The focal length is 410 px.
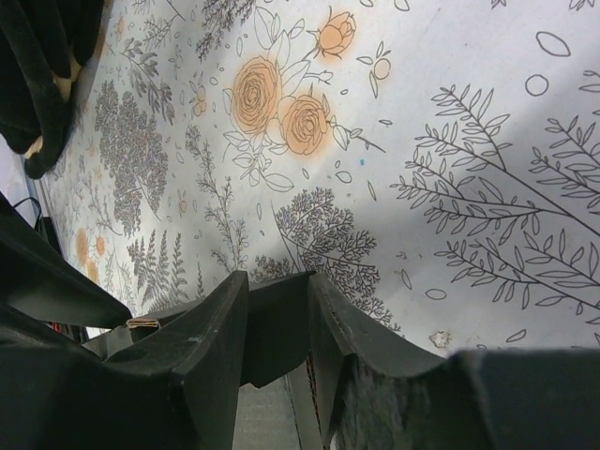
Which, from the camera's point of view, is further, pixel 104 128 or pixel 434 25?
pixel 104 128

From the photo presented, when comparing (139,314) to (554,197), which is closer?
(554,197)

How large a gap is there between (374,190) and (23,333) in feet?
0.504

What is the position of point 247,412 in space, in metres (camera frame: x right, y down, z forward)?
(-0.028, 0.101, 0.215)

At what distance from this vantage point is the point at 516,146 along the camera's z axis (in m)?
0.126

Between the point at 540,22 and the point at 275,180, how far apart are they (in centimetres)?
12.0

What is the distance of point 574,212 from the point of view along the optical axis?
4.58 inches

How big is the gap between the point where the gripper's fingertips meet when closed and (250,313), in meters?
0.022

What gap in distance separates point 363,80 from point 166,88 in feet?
0.538

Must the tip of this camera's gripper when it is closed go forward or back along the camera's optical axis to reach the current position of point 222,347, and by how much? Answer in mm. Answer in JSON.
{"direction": "back", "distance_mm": 61}

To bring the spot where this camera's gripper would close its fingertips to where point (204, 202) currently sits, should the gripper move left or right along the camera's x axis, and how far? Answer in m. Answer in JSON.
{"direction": "left", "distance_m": 0.050}

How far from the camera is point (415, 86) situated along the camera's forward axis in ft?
0.484

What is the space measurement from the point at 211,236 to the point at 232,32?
0.378 ft

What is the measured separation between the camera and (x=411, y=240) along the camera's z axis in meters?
0.151

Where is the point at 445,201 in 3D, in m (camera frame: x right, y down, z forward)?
(0.050, -0.008, 0.141)

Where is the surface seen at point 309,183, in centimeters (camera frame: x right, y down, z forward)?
(0.4, -1.9, 18.5)

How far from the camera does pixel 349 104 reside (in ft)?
0.550

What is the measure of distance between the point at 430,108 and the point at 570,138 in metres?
0.044

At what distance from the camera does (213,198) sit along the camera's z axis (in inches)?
9.37

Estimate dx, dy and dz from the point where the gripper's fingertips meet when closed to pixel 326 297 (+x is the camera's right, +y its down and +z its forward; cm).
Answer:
(1.6, 0.0, -3.6)

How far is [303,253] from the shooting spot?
0.620ft

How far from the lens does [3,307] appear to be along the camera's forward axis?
15.8 centimetres

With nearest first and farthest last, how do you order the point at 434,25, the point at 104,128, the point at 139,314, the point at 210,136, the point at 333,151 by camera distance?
1. the point at 434,25
2. the point at 333,151
3. the point at 210,136
4. the point at 139,314
5. the point at 104,128

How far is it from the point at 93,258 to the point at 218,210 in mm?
224

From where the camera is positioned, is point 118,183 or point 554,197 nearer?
point 554,197

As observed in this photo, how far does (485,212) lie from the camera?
0.435 feet

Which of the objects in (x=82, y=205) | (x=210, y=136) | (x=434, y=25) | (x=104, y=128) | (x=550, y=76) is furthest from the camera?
(x=82, y=205)
